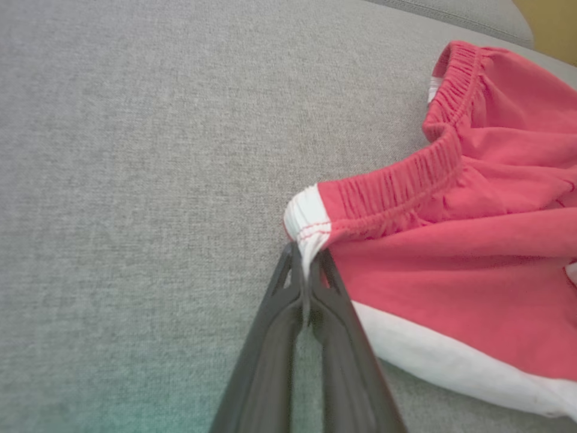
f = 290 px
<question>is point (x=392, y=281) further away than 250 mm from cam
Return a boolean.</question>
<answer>False</answer>
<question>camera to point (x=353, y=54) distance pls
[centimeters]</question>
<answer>20.6</answer>
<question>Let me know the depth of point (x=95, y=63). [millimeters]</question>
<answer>150</answer>
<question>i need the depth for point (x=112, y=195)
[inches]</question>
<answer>4.5</answer>
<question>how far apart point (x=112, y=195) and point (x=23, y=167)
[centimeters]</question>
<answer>3.5</answer>
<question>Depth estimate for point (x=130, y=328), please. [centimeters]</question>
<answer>9.5</answer>
